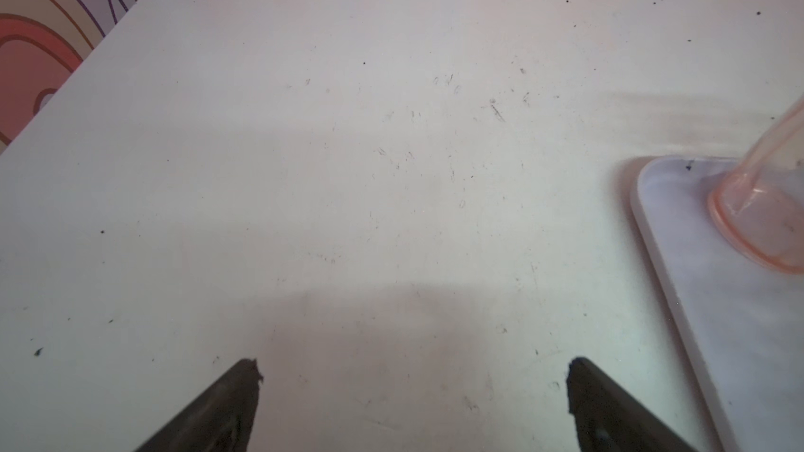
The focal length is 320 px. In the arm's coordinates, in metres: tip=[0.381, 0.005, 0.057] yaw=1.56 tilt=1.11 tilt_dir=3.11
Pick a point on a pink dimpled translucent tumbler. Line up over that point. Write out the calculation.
Pink dimpled translucent tumbler: at (787, 204)
Where the gripper would land: (405, 399)
Gap right in the picture: about 0.221 m
Gap up in the picture: about 0.091 m
Picture right, in the arm's axes = (cos(yaw), sin(yaw)) = (cos(1.56), sin(1.56)) = (0.011, 1.000)
Picture up, in the arm's axes = (-sin(yaw), cos(yaw)) = (-1.000, 0.011)
Move = gap right * picture right + gap up * picture up = 0.221 * (0.011, 1.000) + 0.091 * (-1.000, 0.011) = (-0.089, 0.222) m
New position = tip + move = (0.381, 0.005) + (-0.089, 0.222) = (0.292, 0.227) m
Distance to move = sqrt((-0.089)^2 + 0.222^2) = 0.239 m
Lined up already (within 0.02 m)? 0.239 >= 0.02, so no
